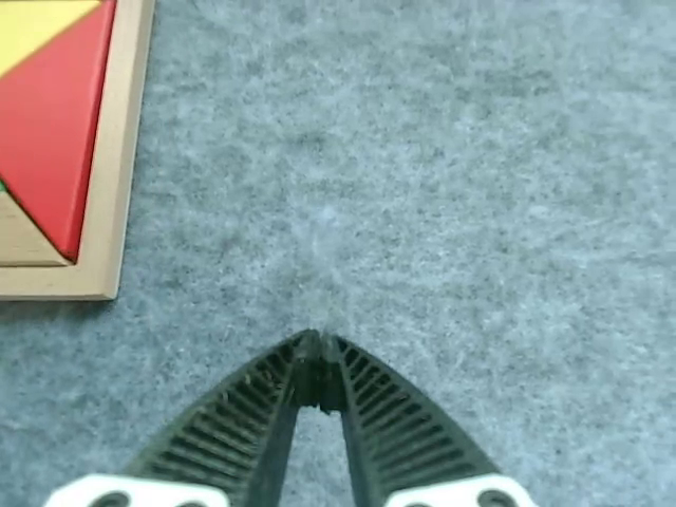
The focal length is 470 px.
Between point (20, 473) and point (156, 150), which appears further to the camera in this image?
point (156, 150)

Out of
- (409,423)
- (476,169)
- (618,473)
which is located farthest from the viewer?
(476,169)

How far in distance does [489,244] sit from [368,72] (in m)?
0.075

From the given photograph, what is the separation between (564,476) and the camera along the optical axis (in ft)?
0.445

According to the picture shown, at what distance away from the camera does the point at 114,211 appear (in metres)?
0.152

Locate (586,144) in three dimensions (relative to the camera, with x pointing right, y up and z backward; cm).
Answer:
(8.0, 3.7, -16.2)

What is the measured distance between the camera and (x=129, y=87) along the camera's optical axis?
162mm

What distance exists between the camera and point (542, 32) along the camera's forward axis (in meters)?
0.174

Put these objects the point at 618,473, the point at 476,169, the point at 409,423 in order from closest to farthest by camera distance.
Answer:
the point at 409,423, the point at 618,473, the point at 476,169

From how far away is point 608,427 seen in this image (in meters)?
0.139

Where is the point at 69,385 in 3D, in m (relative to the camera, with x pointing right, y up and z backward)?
(-0.085, -0.040, -0.145)

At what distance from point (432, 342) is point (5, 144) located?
153 millimetres

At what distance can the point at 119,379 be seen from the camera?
0.475ft

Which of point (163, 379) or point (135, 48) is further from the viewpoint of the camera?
point (135, 48)

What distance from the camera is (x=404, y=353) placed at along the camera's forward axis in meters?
0.145

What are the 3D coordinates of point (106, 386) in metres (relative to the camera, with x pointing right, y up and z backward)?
(-0.074, -0.040, -0.144)

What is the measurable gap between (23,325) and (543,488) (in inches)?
6.45

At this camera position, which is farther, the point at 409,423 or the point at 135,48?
the point at 135,48

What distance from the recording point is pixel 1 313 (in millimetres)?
151

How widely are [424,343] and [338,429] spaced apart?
0.118 ft

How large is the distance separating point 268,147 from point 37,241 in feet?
0.256

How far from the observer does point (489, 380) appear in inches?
5.62

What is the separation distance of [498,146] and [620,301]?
63mm
